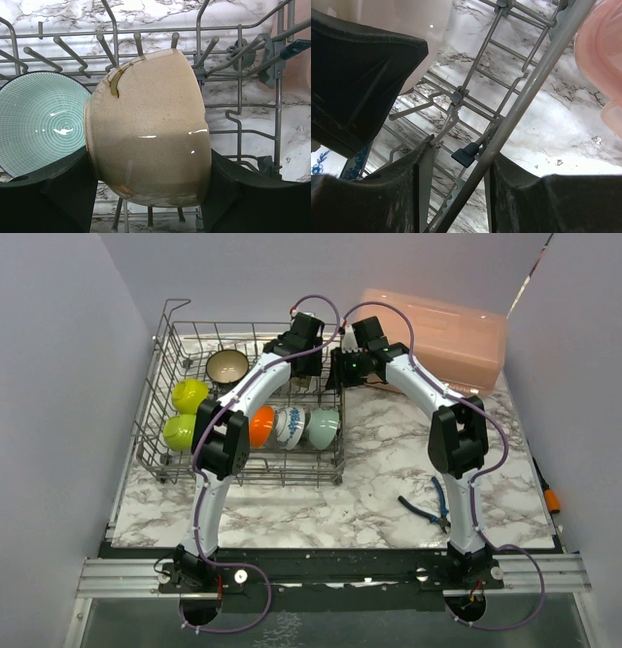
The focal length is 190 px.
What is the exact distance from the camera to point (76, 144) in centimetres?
20.4

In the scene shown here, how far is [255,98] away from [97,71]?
20.8 cm

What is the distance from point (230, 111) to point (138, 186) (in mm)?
190

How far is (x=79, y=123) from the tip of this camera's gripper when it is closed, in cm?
9.5

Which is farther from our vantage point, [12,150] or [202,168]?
[12,150]

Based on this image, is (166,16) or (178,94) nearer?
(178,94)

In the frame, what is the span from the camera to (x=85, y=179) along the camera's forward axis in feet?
0.356

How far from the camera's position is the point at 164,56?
10.3 cm

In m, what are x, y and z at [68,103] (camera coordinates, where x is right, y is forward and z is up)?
(-0.092, 0.197, 0.016)

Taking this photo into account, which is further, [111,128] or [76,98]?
[76,98]

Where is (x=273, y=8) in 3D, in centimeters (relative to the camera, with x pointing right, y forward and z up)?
(14.7, 23.8, 13.9)

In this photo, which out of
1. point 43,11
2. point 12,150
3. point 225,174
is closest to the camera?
point 225,174

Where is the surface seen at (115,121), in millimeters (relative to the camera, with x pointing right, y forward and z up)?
(-22, 98, -1)

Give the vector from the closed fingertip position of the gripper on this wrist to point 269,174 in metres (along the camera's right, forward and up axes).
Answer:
(0.106, 0.018, -0.030)

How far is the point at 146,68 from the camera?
0.101 metres

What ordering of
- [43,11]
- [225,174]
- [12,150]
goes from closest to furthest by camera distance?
1. [225,174]
2. [12,150]
3. [43,11]

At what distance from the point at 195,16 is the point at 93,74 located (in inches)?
5.86

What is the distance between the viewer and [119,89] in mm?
100

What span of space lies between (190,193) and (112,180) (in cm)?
4.3

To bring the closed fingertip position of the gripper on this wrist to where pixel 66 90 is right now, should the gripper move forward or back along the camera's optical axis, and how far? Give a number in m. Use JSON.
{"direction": "forward", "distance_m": 0.039}

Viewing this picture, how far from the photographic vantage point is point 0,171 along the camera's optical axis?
254mm

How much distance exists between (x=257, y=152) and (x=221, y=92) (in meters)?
0.095

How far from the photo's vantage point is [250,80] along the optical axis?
246 millimetres

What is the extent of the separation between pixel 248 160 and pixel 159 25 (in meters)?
0.212

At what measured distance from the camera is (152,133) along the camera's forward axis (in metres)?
0.095

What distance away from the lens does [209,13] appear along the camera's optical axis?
239 mm

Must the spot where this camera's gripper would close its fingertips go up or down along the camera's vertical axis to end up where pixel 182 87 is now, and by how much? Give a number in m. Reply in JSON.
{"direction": "up", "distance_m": 0.035}
